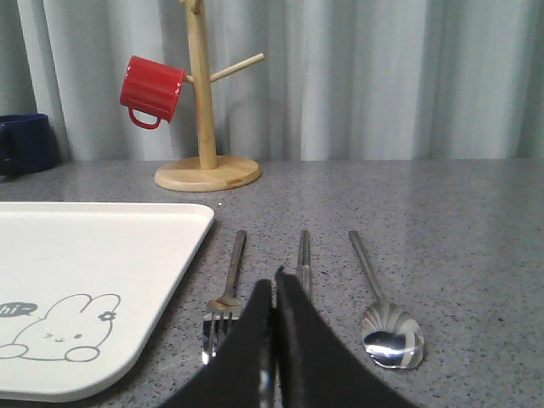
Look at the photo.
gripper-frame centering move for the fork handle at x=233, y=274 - Left by 34 millimeters / down by 108 millimeters.
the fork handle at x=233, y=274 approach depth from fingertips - 196 millimeters.
